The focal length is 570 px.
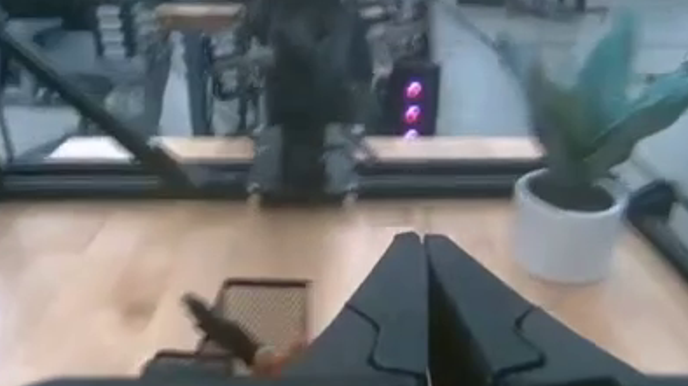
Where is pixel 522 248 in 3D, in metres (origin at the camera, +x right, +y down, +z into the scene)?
(0.170, 0.053, 0.535)

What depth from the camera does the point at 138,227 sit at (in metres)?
0.601

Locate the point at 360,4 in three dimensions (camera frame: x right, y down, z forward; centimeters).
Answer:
(1.4, -15.7, 47.0)

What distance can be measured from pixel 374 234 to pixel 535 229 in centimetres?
16.2

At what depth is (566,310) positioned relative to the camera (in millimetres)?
483

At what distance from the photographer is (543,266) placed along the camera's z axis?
20.36 inches

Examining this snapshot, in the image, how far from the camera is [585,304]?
490 millimetres

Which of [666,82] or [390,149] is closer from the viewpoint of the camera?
[666,82]

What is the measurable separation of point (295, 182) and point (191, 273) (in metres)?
0.163

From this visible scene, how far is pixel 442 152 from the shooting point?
0.765 metres

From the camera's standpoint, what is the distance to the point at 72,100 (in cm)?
59.9

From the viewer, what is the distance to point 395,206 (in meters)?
0.644

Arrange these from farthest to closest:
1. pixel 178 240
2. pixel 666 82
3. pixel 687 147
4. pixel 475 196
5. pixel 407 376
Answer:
pixel 687 147 > pixel 475 196 > pixel 178 240 > pixel 666 82 > pixel 407 376

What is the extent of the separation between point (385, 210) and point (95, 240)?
299 mm

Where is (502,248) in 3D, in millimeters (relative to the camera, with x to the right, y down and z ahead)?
(159, 56, 567)

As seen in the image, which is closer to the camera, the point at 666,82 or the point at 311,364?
the point at 311,364

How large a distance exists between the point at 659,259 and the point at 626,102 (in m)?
0.177

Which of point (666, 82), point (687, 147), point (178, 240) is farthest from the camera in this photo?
point (687, 147)

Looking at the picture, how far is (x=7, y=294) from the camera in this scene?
1.640 feet

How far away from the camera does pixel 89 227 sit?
0.597 meters

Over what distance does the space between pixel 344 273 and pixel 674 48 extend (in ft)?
14.904

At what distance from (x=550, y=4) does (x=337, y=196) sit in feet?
14.914

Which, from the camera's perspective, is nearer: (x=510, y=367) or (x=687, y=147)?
(x=510, y=367)
